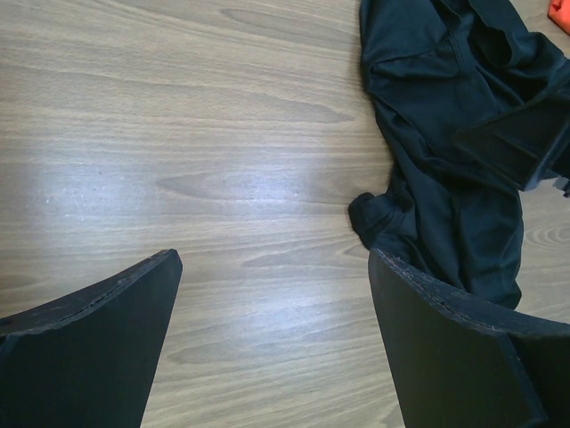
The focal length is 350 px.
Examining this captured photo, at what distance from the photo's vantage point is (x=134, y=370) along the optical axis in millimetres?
108

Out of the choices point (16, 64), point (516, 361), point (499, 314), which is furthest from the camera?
point (16, 64)

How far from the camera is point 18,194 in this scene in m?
0.23

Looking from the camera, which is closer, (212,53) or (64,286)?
(64,286)

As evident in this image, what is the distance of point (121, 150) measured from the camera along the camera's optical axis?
0.26 m

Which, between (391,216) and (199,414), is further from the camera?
(391,216)

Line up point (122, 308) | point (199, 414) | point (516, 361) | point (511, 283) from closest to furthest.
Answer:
point (516, 361), point (122, 308), point (199, 414), point (511, 283)

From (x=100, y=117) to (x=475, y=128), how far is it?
0.954 ft

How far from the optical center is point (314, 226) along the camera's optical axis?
0.32 metres

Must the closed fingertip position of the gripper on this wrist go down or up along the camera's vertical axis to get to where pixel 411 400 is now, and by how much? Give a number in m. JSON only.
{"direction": "down", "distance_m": 0.039}

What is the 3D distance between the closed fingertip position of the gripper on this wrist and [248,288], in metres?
0.15

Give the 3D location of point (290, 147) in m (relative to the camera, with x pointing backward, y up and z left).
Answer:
(-0.313, 0.064, -0.003)

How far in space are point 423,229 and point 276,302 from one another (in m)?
0.15

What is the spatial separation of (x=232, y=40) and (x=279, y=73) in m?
0.05

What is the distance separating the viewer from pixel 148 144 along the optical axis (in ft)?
0.88

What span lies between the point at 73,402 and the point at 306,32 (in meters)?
0.33

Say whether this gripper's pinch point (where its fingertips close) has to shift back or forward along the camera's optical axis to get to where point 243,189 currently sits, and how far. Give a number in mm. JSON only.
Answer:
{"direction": "forward", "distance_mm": 146}

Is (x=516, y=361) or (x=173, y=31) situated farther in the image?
(x=173, y=31)

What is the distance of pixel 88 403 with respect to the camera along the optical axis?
84 millimetres

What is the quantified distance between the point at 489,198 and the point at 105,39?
370mm

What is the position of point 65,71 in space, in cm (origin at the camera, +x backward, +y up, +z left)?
(-24.8, 10.6, 16.0)

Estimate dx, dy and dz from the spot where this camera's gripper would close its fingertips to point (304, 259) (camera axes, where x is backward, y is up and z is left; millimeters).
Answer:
(-164, -20, -21)

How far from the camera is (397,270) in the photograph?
0.12 metres

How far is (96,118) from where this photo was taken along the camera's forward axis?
0.836ft

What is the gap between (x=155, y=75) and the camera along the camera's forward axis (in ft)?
0.89

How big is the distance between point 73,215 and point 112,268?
4.7 centimetres

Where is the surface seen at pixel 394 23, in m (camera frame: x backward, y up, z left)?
(-0.335, 0.189, -0.104)
